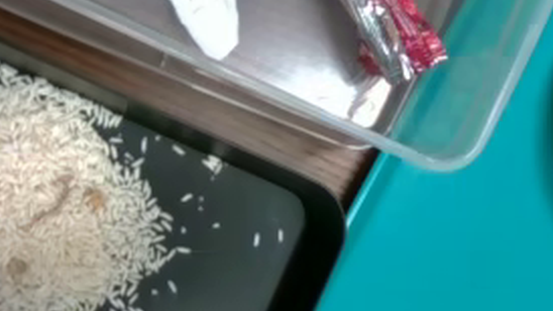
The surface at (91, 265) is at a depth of 12.8 inches.
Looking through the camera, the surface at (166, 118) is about 12.9 inches away.
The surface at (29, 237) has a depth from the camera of 12.5 inches.
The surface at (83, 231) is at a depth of 12.7 inches.
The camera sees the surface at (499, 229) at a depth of 14.4 inches.
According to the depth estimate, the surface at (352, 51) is 13.4 inches from the camera.
